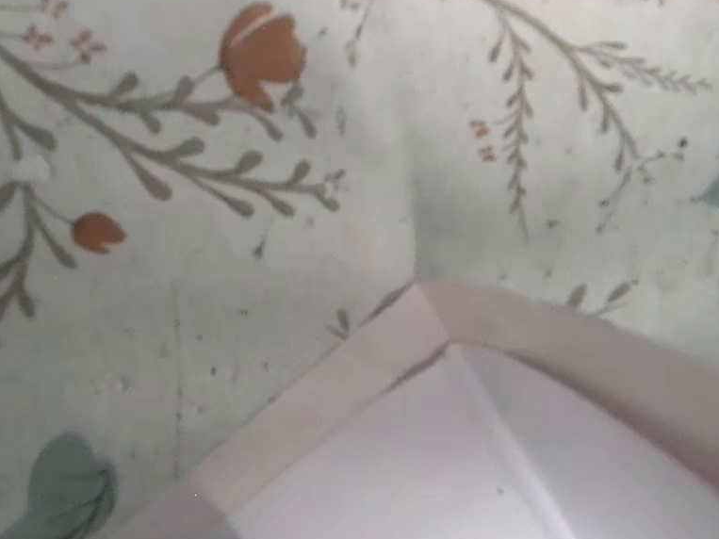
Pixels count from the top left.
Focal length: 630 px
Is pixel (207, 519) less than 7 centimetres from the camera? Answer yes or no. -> no
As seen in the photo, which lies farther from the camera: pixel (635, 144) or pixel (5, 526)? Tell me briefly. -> The more distant is pixel (635, 144).
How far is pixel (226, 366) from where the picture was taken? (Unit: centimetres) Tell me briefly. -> I'd say 8.9 centimetres.
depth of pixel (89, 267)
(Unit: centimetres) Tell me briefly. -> 7.9 centimetres.
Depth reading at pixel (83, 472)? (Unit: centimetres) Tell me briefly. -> That's 8.3 centimetres.
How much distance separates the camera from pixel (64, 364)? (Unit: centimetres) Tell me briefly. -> The camera is 7.9 centimetres from pixel (64, 364).
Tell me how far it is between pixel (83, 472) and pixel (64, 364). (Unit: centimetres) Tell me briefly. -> That's roughly 1.5 centimetres.
